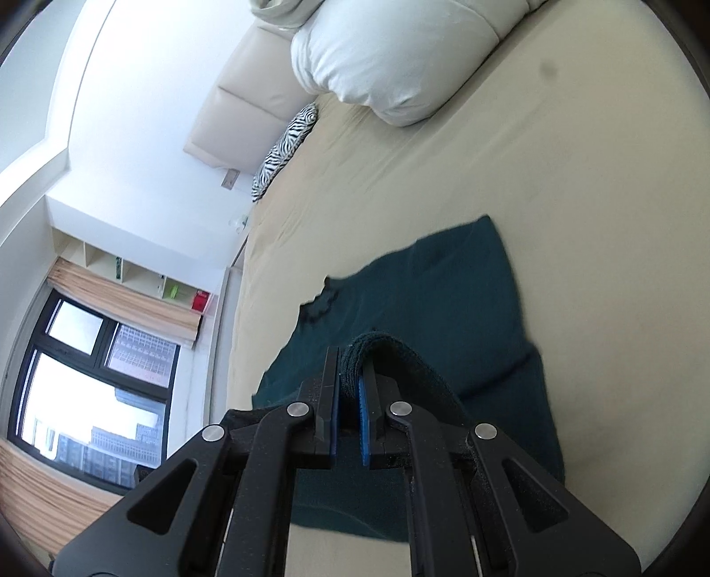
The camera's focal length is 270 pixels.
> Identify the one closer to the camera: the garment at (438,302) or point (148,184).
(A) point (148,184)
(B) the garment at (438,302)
(B) the garment at (438,302)
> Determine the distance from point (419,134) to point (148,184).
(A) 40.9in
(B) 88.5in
(B) 88.5in
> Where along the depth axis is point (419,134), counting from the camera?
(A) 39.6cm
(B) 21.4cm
(A) 39.6cm
